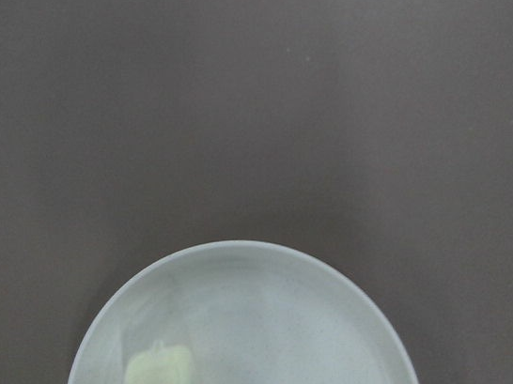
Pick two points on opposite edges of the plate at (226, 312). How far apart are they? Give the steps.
Physical span ≈ 15.9 cm
Edge pixels: (99, 313), (381, 313)
Span in the image = 381 − 99 = 282 px
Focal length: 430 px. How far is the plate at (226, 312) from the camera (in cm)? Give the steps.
Depth = focal length × physical span / span in the image = 430 × 15.9 / 282 = 24.2 cm
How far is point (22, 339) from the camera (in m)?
0.284
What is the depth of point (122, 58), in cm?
30.5
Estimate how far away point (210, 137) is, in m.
0.288
